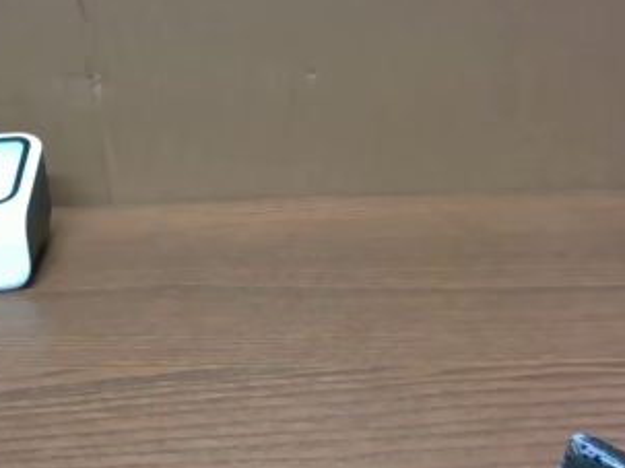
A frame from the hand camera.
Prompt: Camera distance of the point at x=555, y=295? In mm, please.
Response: 480 mm from the camera.

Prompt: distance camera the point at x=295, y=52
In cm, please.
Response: The depth is 58.2 cm.

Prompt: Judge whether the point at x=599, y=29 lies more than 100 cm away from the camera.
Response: No

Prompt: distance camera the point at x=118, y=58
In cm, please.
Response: Around 57.9 cm.

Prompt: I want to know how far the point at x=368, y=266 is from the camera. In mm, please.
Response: Depth: 517 mm.

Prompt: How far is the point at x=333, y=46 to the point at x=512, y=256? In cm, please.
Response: Best guess: 22.8 cm.

